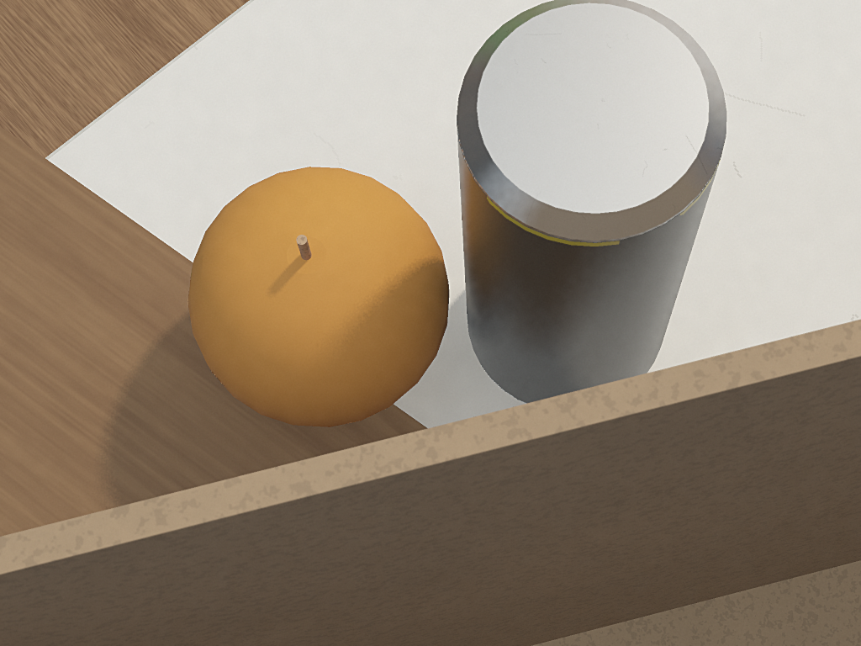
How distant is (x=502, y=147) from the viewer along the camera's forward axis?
0.32 meters

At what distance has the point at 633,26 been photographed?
1.064 ft

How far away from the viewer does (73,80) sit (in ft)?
3.78

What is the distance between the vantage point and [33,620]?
238 mm

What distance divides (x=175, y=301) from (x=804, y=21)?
196 mm

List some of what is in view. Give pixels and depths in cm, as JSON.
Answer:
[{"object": "can", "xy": [582, 190], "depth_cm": 31.4}]

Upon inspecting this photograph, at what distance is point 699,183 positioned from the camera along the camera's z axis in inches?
12.46

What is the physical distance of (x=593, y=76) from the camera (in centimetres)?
32.1

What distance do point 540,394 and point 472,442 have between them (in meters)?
0.21

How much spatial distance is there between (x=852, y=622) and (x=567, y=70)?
0.574 feet

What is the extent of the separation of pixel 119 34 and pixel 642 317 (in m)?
0.86

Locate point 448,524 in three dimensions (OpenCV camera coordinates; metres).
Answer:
(0.003, 0.030, 0.247)

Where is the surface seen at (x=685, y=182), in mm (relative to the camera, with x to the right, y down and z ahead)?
(49, -27, 315)

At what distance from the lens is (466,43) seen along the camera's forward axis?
1.555 feet

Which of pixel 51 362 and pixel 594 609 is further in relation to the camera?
pixel 51 362

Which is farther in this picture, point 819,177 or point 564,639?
point 819,177

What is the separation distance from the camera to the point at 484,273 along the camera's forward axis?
1.195 feet

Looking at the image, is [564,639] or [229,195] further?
[229,195]
